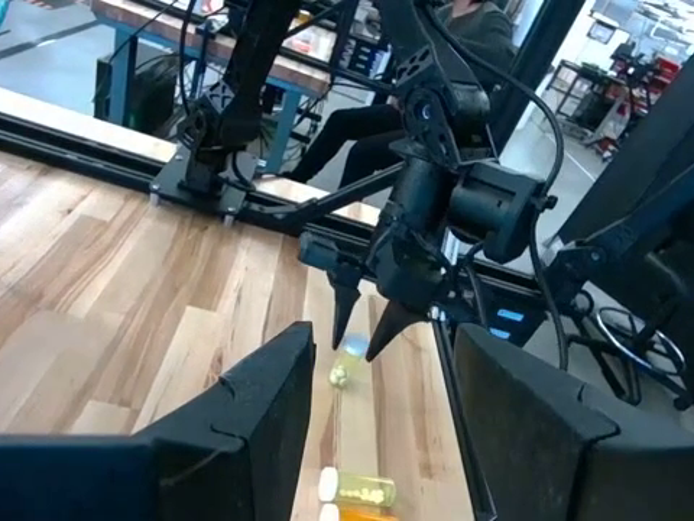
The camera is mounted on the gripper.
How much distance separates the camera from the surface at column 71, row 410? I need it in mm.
about 391 mm

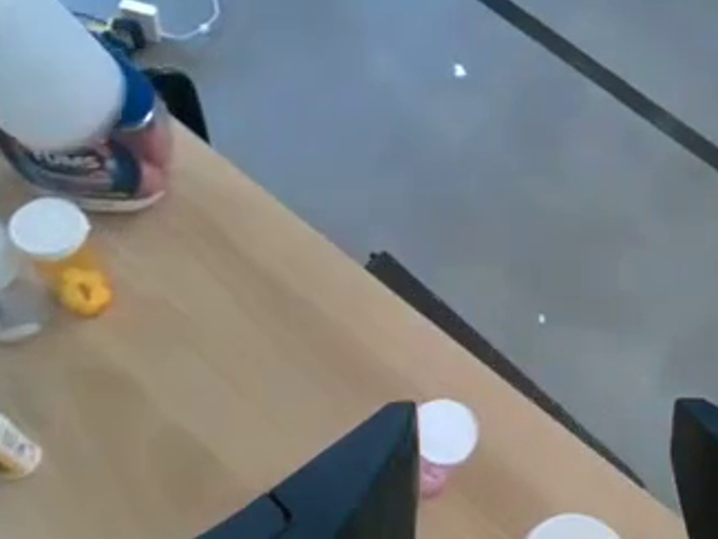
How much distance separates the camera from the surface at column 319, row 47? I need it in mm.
about 1865 mm

